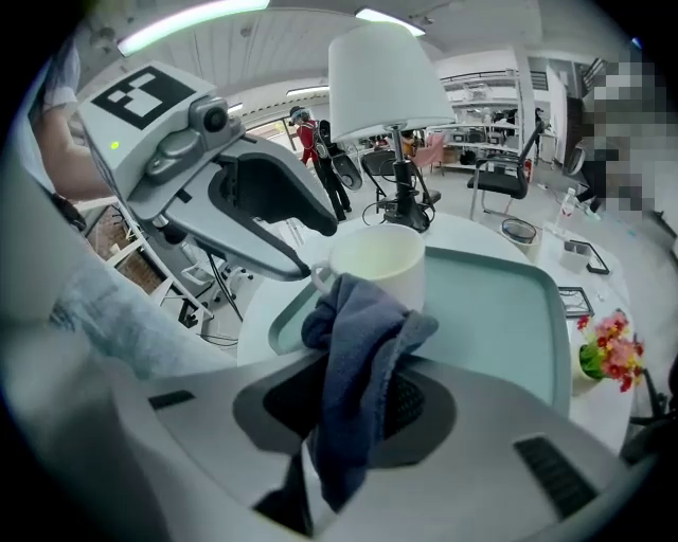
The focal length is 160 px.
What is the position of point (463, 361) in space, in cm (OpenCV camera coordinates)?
(11.4, 8.9, 11.9)

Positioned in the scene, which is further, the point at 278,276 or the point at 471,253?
the point at 471,253

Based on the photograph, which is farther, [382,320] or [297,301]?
[297,301]

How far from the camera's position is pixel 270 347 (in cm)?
17.9

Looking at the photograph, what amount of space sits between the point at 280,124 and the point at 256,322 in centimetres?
513.6

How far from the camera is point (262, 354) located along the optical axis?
18.5cm

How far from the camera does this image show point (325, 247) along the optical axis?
35.5 centimetres

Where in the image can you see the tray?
(498,308)

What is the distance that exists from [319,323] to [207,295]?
228.7 cm

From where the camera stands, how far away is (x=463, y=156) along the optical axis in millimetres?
2281

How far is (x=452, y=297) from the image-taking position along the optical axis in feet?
0.57

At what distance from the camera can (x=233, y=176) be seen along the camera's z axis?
93mm

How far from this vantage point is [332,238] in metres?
0.38

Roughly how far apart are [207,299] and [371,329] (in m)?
2.27

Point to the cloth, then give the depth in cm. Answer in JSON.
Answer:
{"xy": [364, 317], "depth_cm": 9.1}

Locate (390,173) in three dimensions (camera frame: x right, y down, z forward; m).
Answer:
(0.294, -0.606, 0.911)

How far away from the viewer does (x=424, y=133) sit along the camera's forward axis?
7.949 ft

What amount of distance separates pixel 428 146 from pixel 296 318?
3534mm
